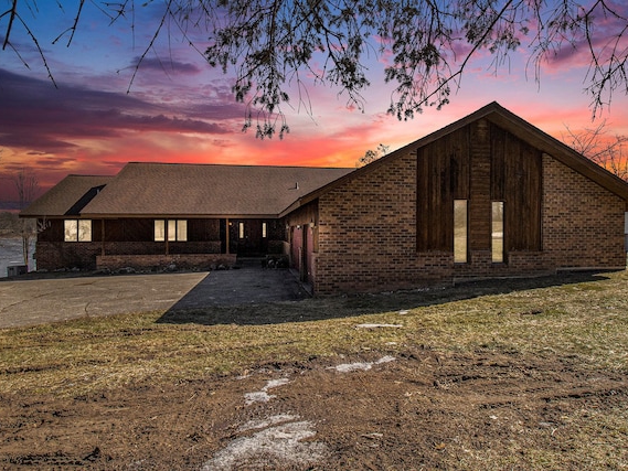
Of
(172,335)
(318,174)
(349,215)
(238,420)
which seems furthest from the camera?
(318,174)

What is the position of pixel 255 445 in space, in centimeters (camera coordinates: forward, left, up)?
(391, 52, -188)

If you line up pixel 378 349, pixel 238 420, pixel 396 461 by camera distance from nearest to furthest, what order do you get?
pixel 396 461 < pixel 238 420 < pixel 378 349

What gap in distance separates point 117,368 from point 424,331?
525 centimetres

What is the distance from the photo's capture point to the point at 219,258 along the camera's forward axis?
83.0ft

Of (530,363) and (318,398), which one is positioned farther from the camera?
(530,363)

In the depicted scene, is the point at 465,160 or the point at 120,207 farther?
the point at 120,207

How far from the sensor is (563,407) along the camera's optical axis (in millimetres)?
4446

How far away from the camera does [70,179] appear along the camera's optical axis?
30554mm

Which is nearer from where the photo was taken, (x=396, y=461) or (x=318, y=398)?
(x=396, y=461)

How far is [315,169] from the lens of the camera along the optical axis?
111 feet

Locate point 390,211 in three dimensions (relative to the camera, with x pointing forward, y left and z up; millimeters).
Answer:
(13174, -2319, 738)

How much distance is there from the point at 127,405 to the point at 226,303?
25.3 ft

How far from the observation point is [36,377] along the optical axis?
6239 mm

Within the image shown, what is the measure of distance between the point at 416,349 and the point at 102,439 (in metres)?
4.57

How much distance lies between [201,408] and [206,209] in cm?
2179

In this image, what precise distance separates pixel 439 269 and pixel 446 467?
10474mm

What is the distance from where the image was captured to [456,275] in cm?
1365

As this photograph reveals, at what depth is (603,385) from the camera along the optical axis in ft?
16.3

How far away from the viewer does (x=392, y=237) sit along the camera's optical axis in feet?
43.3

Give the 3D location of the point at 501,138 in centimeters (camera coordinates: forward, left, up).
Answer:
(1396, -607, 314)

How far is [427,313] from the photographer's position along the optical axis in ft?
32.3

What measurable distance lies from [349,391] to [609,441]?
8.47 ft
